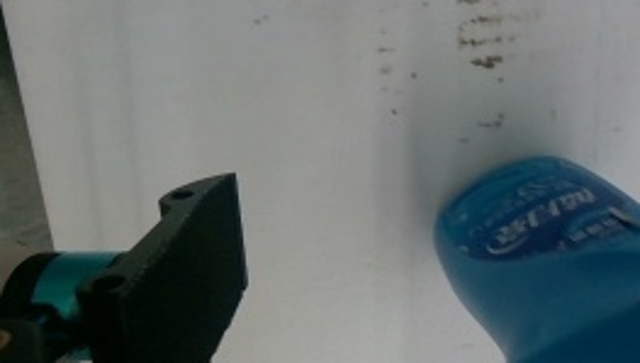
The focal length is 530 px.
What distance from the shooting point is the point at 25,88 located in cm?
28.9

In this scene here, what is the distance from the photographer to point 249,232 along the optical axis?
30.2cm

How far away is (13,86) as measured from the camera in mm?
390

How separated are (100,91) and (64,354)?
0.772 ft

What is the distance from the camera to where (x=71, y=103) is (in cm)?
28.9

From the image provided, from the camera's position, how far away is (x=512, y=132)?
0.28m

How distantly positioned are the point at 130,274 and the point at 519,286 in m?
0.15

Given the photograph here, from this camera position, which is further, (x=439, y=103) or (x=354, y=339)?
(x=354, y=339)

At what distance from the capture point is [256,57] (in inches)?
10.93

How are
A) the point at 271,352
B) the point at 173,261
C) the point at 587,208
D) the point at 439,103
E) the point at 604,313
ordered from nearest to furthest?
the point at 173,261
the point at 604,313
the point at 587,208
the point at 439,103
the point at 271,352

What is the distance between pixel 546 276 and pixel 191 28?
0.677ft

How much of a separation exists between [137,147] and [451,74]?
0.557 ft

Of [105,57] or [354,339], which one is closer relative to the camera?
[105,57]

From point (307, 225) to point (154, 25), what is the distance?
0.13m

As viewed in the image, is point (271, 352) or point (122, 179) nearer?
point (122, 179)

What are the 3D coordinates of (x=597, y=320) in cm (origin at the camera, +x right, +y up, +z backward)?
(7.7, -3.9, -13.9)

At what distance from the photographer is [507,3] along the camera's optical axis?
26.3 cm

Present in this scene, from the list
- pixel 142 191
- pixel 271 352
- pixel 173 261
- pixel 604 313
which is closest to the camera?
pixel 173 261

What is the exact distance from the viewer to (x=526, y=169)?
0.26m

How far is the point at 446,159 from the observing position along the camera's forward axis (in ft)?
0.94

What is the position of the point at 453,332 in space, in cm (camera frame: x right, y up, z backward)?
(8.1, -9.1, -31.1)

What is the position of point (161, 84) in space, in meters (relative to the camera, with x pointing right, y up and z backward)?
(-0.080, 0.050, -0.284)

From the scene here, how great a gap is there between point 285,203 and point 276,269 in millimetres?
39
